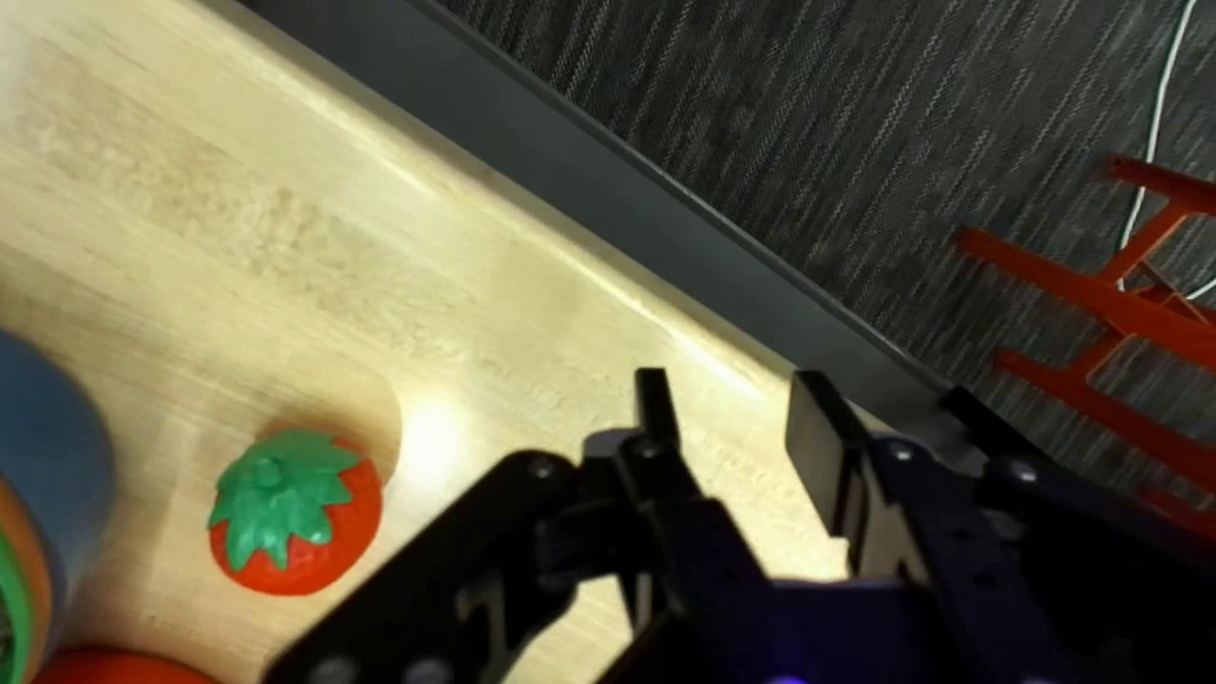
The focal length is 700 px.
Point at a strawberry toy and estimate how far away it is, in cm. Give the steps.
Location: (293, 523)
Edge pixels: (276, 594), (315, 432)
Apparent size = √((315 - 276)² + (594 - 432)²) = 167 px
Real size ≈ 4.2 cm
Depth = focal length × real size / apparent size = 700 × 4.2 / 167 = 17.6 cm
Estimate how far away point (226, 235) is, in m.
0.19
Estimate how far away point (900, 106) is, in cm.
118.8
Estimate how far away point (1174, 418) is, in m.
1.46
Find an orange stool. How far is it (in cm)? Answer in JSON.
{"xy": [1150, 312], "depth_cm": 92.0}
